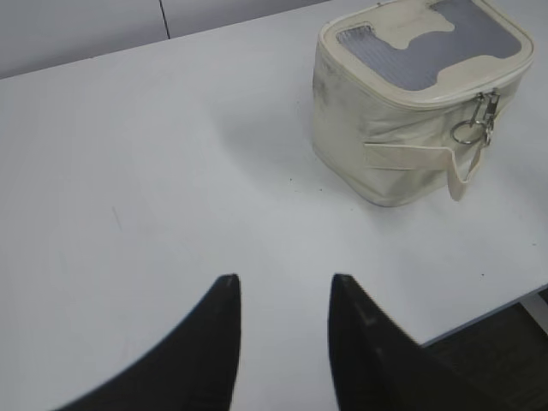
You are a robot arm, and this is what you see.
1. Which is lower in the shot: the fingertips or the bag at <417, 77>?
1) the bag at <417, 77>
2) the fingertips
2
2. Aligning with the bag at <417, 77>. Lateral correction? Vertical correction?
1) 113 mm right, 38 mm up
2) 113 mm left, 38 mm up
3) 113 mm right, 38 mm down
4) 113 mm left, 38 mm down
1
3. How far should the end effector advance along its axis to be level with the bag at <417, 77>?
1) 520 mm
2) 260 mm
2
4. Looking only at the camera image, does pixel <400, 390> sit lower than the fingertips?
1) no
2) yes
2
